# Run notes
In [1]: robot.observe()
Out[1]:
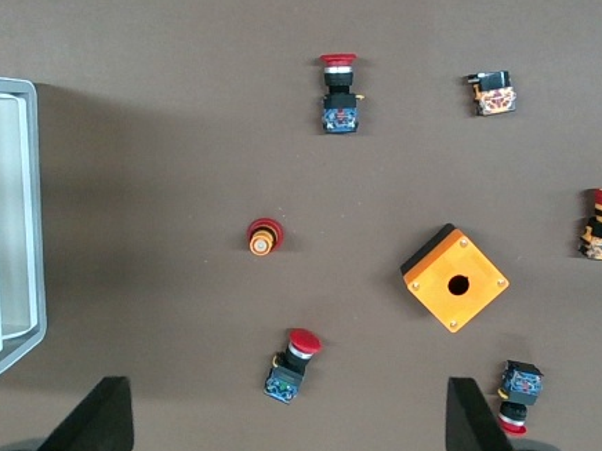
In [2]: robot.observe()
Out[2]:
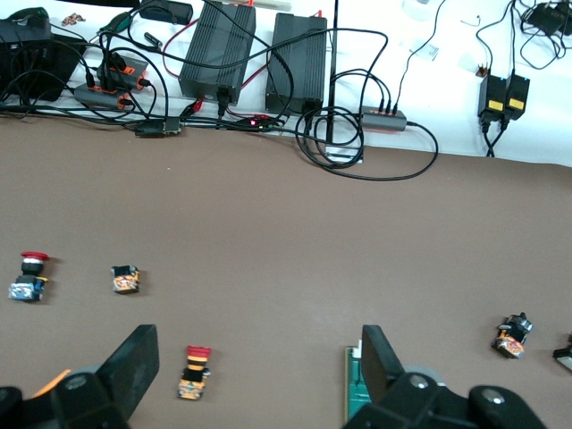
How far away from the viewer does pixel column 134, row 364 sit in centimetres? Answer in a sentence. Pixel column 134, row 364 has a depth from the camera of 12.8 cm.
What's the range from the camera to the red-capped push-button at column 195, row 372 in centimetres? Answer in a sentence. The camera depth at the red-capped push-button at column 195, row 372 is 52.1 cm.
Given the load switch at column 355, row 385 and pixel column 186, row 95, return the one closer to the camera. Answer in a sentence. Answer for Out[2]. Looking at the load switch at column 355, row 385 and pixel column 186, row 95, the camera sits closer to the load switch at column 355, row 385.
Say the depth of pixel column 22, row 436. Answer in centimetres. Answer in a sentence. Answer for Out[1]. The picture puts pixel column 22, row 436 at a depth of 66.0 cm.
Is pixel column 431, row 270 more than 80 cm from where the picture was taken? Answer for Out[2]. No
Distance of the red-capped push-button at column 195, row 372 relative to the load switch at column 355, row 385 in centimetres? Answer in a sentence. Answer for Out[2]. Measured point to point, the load switch at column 355, row 385 and the red-capped push-button at column 195, row 372 are 24.3 cm apart.
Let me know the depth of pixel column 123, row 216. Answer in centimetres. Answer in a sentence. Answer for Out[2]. Pixel column 123, row 216 appears at a camera distance of 63.7 cm.
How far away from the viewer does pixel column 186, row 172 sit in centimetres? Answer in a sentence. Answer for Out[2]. Pixel column 186, row 172 sits 67.9 cm from the camera.
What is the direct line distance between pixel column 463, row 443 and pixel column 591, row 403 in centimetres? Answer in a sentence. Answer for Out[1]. The distance from pixel column 463, row 443 to pixel column 591, row 403 is 59.8 cm.
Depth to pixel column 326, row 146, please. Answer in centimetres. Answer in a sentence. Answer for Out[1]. The distance between the lens and pixel column 326, row 146 is 56.9 cm.
